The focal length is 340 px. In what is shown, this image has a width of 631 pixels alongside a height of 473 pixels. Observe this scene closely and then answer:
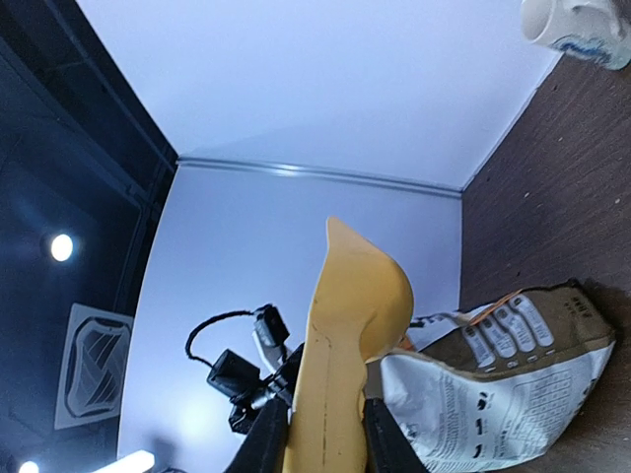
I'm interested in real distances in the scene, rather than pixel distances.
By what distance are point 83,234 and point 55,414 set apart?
1.31 meters

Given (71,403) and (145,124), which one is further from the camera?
(145,124)

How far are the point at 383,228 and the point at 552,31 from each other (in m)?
0.75

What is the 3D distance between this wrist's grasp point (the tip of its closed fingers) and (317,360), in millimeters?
19

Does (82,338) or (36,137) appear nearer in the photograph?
(36,137)

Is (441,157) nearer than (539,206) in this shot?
No

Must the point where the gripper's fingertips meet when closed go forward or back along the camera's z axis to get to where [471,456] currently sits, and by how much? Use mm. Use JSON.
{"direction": "forward", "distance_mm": 166}

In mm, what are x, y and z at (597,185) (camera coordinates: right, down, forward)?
(370, -64, 337)

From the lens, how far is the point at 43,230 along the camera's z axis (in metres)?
1.64

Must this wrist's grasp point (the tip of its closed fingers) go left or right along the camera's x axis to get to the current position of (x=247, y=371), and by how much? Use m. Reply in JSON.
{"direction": "left", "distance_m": 0.108}

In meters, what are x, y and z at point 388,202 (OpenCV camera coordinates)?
(0.208, -0.096, 1.005)

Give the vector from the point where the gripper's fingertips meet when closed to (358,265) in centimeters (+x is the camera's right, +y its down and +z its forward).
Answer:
(1.5, -4.1, 5.4)

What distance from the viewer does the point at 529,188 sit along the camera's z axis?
0.54 metres

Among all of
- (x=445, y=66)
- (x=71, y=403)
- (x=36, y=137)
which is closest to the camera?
(x=445, y=66)

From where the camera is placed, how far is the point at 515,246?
1.876 feet

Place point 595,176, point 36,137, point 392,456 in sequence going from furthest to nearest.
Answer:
point 36,137, point 595,176, point 392,456

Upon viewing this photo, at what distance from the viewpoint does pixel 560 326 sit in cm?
28.1

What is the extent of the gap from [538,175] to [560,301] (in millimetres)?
289

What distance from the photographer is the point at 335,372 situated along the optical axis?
3.95 inches

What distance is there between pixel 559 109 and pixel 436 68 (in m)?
0.25

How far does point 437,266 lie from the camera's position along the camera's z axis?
3.063ft

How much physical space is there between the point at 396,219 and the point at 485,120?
411 millimetres

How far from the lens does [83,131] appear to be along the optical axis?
1932mm

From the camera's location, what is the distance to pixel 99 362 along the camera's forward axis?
6.650 ft

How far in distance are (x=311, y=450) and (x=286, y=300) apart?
0.85 meters

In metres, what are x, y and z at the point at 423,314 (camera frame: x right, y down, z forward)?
(0.288, 0.226, 0.890)

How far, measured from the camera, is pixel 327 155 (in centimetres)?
94.6
